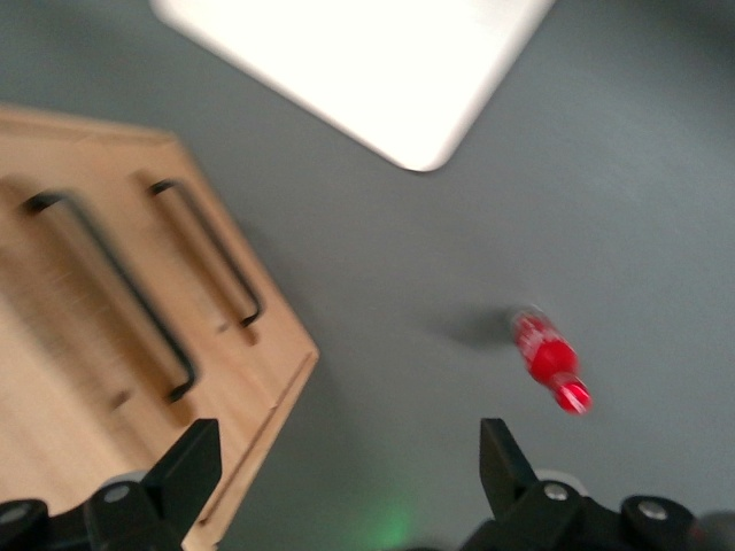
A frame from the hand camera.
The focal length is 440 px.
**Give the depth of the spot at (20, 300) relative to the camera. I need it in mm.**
263 mm

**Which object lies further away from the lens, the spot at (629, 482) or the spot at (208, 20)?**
The spot at (629, 482)

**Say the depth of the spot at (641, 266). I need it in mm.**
534 mm

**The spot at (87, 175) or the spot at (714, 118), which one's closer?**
The spot at (87, 175)

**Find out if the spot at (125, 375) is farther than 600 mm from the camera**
No

